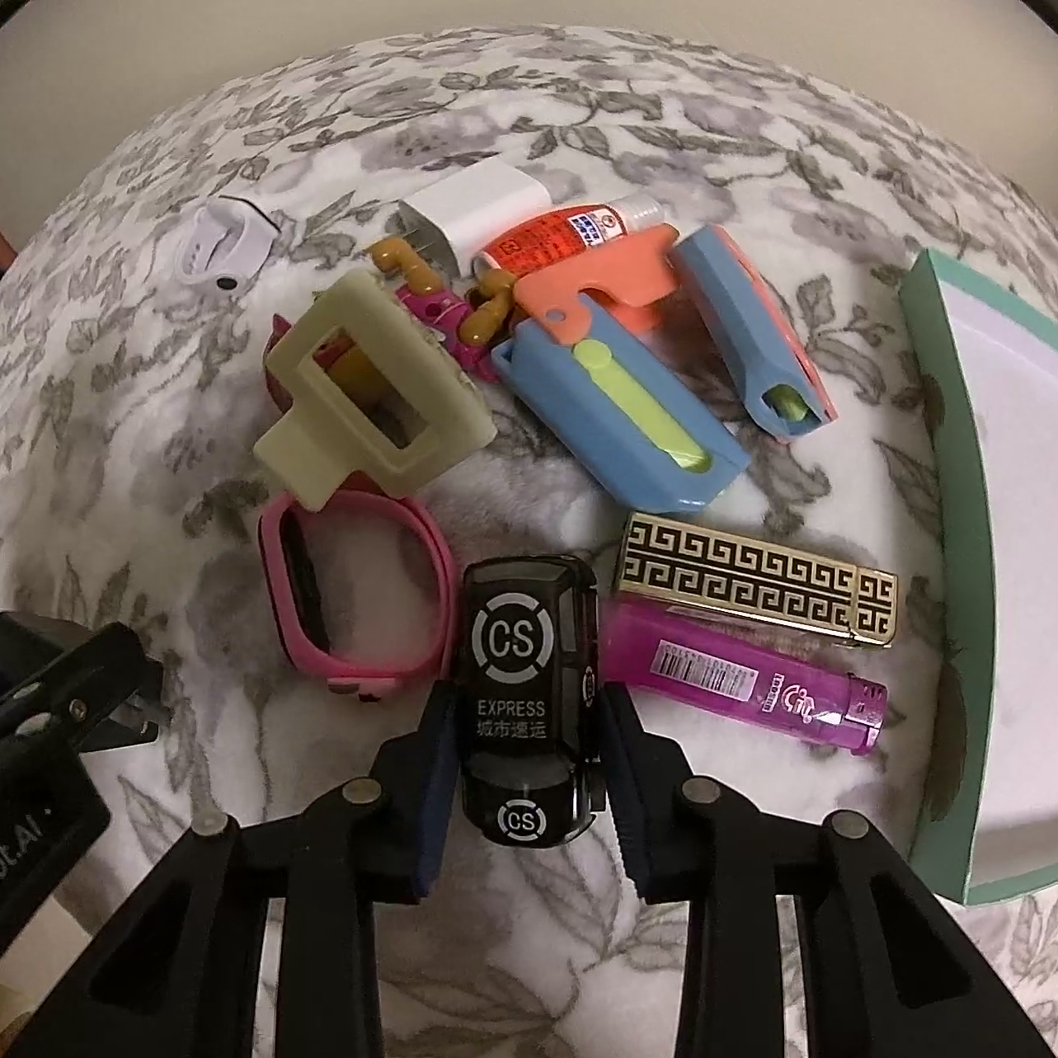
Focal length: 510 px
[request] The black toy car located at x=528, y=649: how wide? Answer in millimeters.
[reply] 29
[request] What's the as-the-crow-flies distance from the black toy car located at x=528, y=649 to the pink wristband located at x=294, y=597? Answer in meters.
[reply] 0.060
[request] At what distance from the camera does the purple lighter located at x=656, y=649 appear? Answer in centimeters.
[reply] 11.5
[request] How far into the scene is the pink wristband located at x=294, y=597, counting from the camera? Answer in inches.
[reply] 4.6
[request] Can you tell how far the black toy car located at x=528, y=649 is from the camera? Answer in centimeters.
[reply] 10.1
